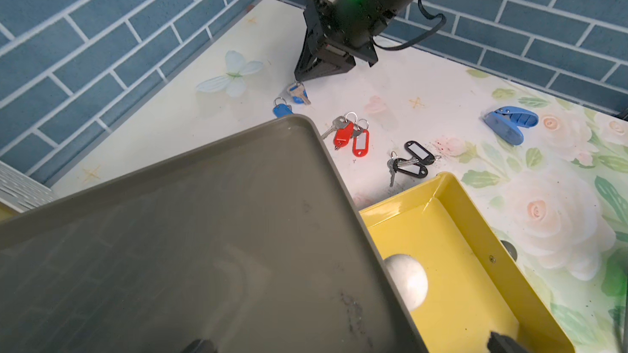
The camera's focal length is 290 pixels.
1. If we only count the gripper's forward direction, how far is the metal key located at [340, 122] from the fingertips?
A: 19.6 centimeters
B: 67.3 centimeters
C: 124.9 centimeters
D: 36.3 centimeters
D: 36.3 centimeters
2. Quick one: lateral offset from the jaws to the metal key located at [340, 122]? In cm, please.
Left: 1.5 centimeters.
